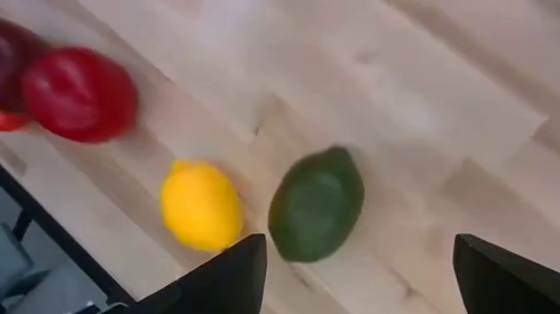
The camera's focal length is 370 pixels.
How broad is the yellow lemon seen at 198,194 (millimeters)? The breadth of the yellow lemon seen at 198,194 is about 51 mm.
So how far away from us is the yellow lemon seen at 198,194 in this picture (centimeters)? The yellow lemon seen at 198,194 appears at a camera distance of 23.6 cm.
